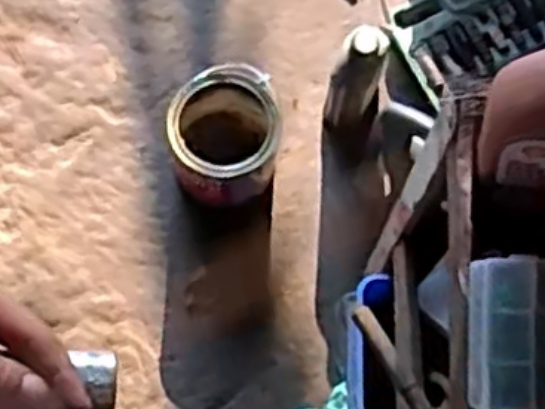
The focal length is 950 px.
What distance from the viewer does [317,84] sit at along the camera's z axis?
1.536m

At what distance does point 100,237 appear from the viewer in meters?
1.468

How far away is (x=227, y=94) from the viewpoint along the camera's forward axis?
4.746ft

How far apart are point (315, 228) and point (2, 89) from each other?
1.767ft

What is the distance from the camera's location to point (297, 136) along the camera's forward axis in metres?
1.525

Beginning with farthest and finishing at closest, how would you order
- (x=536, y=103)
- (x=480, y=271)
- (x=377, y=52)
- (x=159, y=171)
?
(x=159, y=171)
(x=377, y=52)
(x=480, y=271)
(x=536, y=103)

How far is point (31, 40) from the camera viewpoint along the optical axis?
1.551m

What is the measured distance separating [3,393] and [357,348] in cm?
77.3

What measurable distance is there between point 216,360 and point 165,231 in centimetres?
22.2

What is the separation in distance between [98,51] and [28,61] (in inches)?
4.42

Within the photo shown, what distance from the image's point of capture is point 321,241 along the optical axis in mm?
1471

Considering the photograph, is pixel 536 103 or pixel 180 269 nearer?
pixel 536 103

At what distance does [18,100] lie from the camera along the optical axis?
4.887 ft

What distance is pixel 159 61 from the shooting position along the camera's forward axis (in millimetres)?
1543

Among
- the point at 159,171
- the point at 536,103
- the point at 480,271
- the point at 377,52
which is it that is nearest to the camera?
the point at 536,103

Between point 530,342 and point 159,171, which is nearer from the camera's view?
point 530,342

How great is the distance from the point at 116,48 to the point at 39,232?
0.325m

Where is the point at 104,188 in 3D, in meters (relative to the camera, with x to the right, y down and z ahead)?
(-0.258, -0.025, 1.462)

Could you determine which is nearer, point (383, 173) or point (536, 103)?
point (536, 103)

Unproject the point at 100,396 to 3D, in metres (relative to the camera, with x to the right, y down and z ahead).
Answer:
(-0.088, 0.098, 0.482)

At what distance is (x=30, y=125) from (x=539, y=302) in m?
1.008

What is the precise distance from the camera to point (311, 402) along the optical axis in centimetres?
138.9

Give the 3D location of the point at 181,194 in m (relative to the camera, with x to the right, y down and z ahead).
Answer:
(-0.144, -0.016, 1.506)
